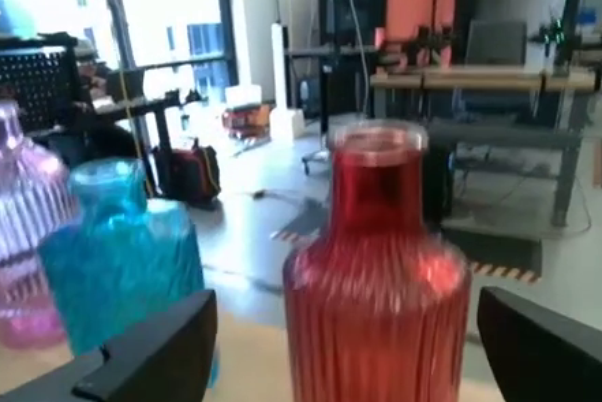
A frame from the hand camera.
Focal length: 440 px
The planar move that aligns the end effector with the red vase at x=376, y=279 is 0.3 in to the right and 0.1 in up.
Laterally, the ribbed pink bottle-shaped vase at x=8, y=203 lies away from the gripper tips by 6.5 in to the left.
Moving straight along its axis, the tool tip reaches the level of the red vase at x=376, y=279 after 0.5 in.
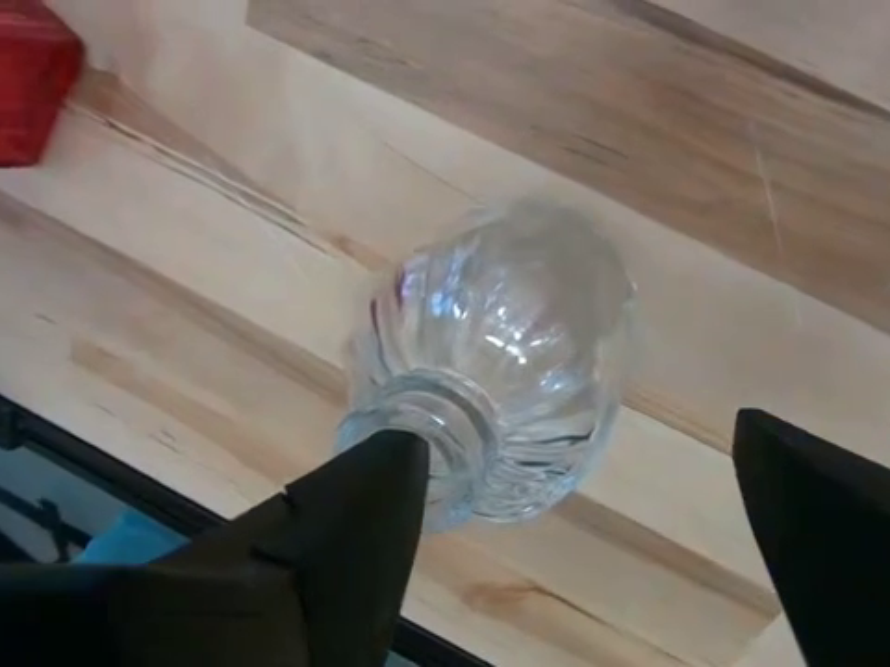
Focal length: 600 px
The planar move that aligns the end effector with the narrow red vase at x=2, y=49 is 6.0 in to the left and 2.8 in up.
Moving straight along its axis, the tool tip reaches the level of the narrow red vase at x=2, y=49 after 3.2 in.
